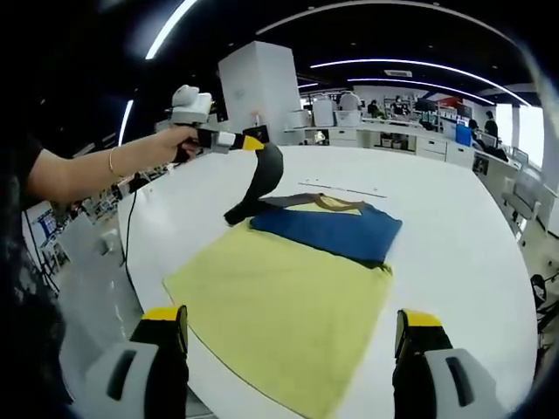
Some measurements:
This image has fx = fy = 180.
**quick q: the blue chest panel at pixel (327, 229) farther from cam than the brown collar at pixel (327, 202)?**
No.

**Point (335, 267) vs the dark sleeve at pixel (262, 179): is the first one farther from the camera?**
No.

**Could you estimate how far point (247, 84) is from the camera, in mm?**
Approximately 2309 mm.

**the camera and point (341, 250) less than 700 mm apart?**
Yes.

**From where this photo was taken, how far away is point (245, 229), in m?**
Roughly 0.417 m.

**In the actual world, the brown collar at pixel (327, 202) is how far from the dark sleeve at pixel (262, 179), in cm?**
About 19.2 cm.

